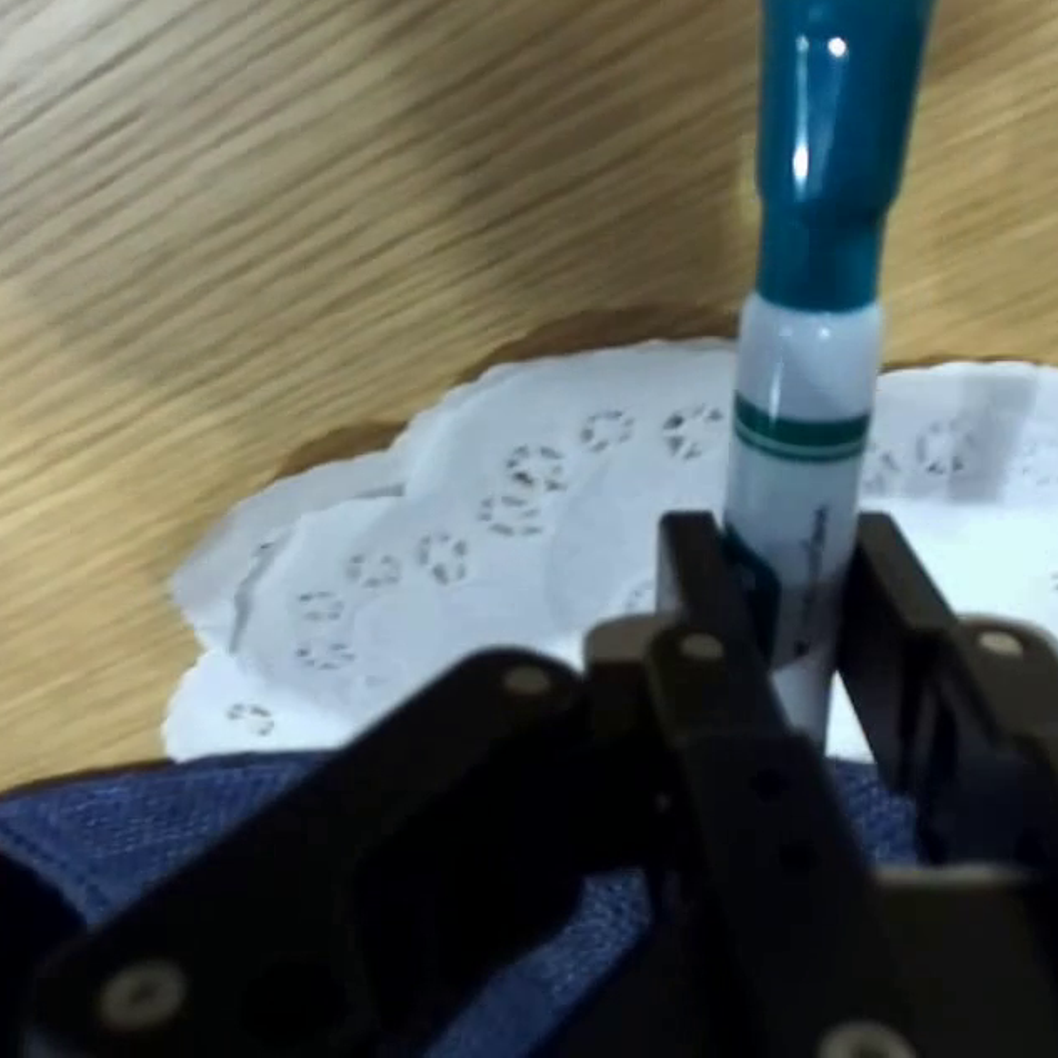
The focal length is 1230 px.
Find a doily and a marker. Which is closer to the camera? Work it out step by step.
Doily: at (448, 545), depth ≈ 25.8 cm
Marker: at (849, 7), depth ≈ 12.1 cm
Depths: 12.1 < 25.8
Closer: marker
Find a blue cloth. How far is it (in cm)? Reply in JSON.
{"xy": [107, 829], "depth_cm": 32.7}
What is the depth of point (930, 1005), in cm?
8.3
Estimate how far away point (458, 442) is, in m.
0.239
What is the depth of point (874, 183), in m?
0.132
